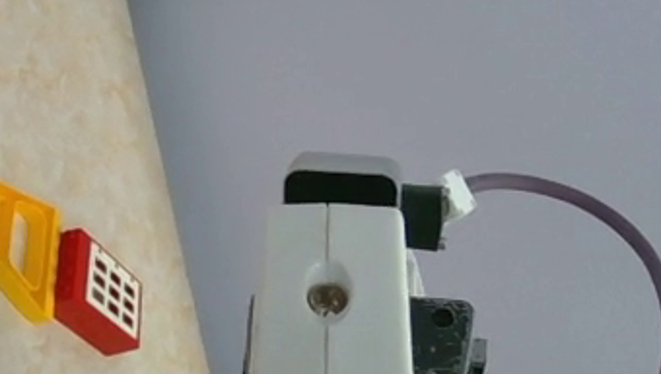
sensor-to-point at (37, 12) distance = 76.2 centimeters
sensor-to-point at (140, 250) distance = 82.4 centimeters
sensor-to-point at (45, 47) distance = 75.9 centimeters
